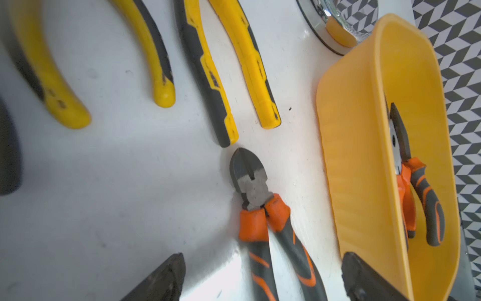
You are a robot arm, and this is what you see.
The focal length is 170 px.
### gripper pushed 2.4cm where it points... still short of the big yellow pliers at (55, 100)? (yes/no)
No.

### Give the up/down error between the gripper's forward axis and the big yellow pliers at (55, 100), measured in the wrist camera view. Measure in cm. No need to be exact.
8 up

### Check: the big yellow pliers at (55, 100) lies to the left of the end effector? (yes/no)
Yes.

